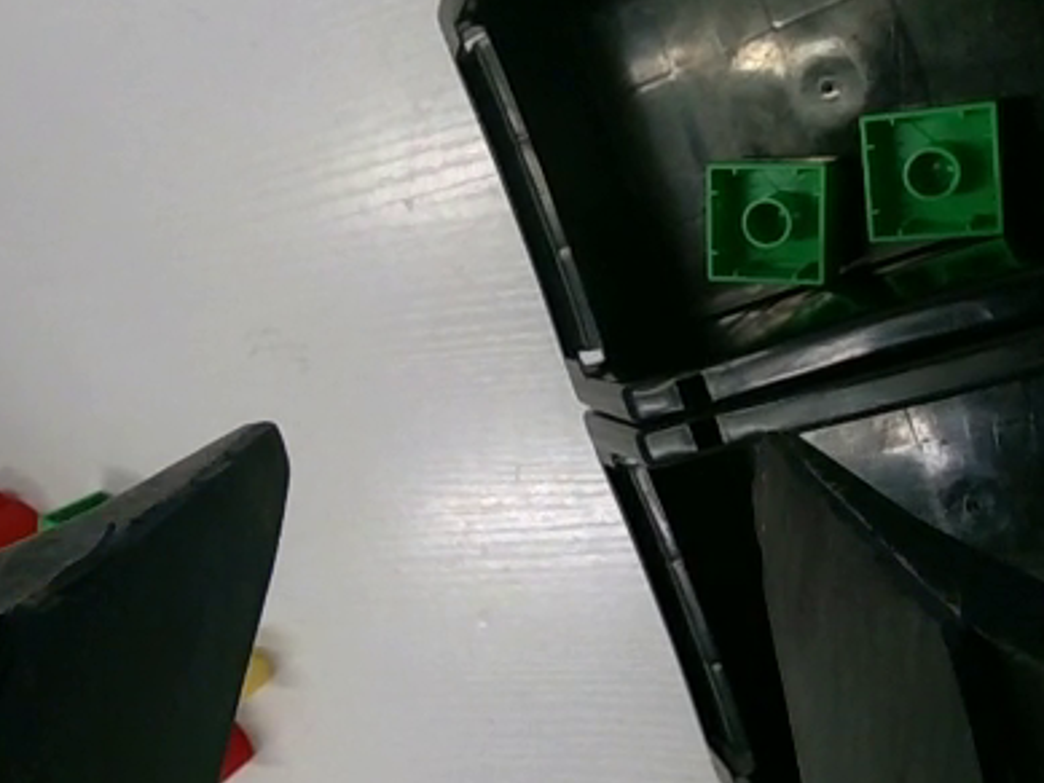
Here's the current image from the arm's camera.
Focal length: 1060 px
What would you say the width of the green brick at pixel (x=935, y=159) is?
Answer: 3.1 centimetres
